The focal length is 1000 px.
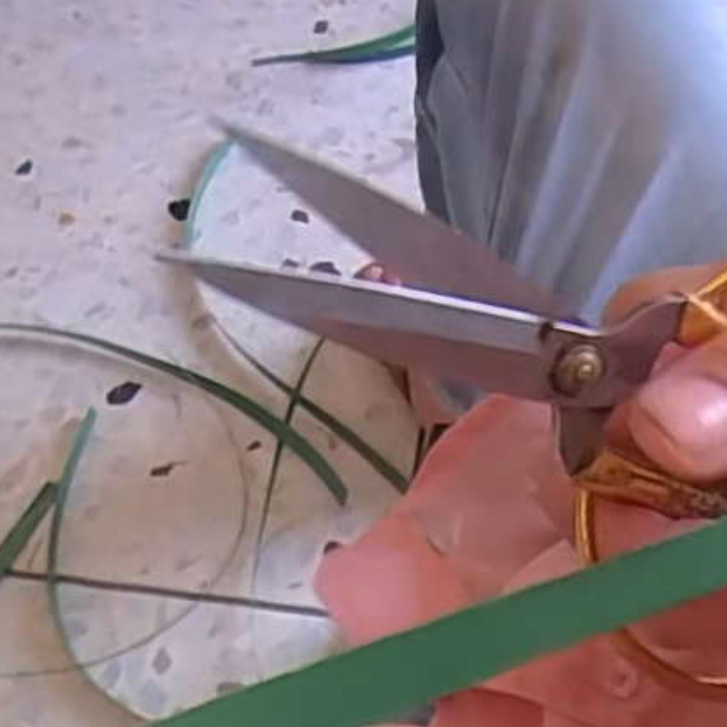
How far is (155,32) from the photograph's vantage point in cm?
109.9

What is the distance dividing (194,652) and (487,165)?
487 mm

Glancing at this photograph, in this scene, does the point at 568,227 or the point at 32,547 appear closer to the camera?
the point at 568,227

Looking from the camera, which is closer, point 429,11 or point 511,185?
point 511,185

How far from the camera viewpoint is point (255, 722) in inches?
6.72

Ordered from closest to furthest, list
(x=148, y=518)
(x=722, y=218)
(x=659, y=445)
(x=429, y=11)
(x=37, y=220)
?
1. (x=659, y=445)
2. (x=722, y=218)
3. (x=429, y=11)
4. (x=148, y=518)
5. (x=37, y=220)

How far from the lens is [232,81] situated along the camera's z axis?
1.061 meters

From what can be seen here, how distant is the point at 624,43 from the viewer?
16.03 inches

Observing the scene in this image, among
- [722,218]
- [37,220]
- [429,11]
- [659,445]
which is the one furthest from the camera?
[37,220]

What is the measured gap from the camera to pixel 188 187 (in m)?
1.012

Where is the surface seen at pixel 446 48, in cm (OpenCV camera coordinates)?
(4.2, -15.8, 48.7)

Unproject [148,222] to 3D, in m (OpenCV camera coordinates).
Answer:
(-0.205, -0.138, 0.974)

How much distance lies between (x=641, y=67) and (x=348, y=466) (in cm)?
48.4

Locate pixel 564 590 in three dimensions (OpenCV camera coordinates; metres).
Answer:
(0.036, 0.040, 0.177)

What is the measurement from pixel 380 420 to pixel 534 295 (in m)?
0.673

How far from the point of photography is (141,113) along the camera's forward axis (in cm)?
104.0

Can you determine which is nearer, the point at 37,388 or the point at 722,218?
the point at 722,218

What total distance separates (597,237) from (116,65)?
81.7cm

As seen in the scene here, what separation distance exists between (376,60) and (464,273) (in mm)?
892

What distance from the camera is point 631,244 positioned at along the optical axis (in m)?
0.388

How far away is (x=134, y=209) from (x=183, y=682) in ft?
1.467

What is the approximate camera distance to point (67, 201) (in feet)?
3.280

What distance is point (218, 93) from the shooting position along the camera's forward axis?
1.059m
